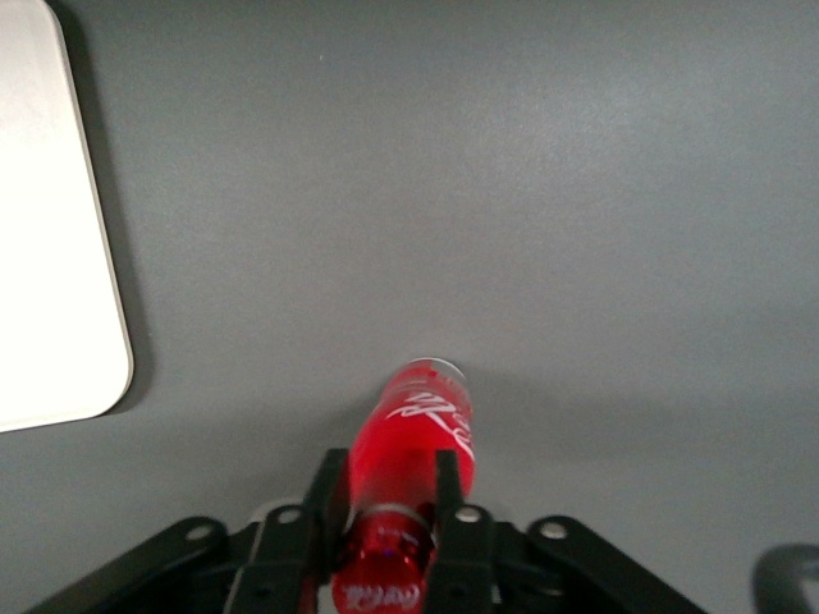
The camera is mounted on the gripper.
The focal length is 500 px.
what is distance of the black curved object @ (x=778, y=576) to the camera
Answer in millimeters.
Looks like 318 mm.
